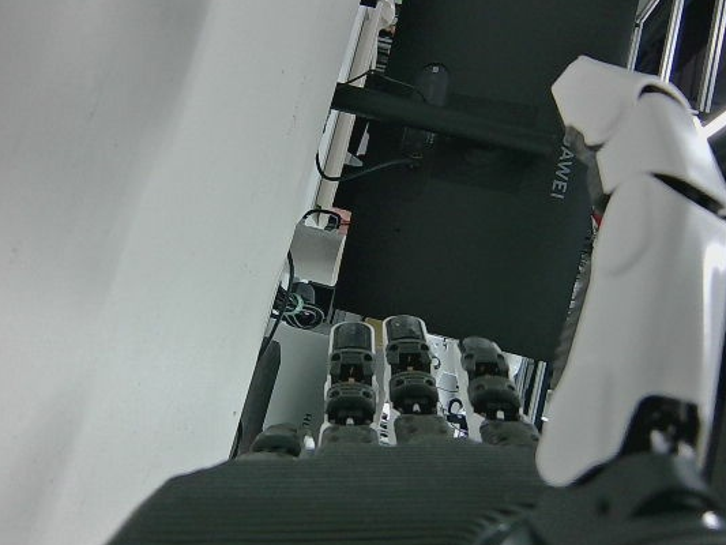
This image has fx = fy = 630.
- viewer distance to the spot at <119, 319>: 30.1cm
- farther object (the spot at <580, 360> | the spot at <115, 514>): the spot at <115, 514>
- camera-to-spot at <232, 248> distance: 44.8cm
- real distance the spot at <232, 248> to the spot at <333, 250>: 49.2cm
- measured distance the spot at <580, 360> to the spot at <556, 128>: 79.4cm
